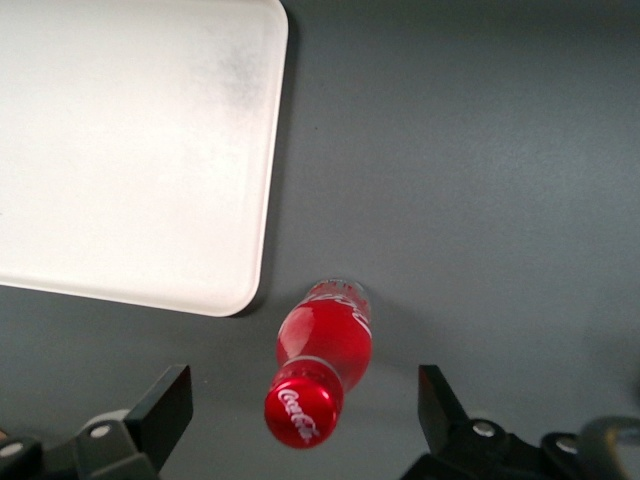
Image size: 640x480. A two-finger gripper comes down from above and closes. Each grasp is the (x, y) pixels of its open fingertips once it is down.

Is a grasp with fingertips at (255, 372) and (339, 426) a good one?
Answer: Yes

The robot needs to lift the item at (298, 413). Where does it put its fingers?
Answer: [[254, 362], [366, 399]]

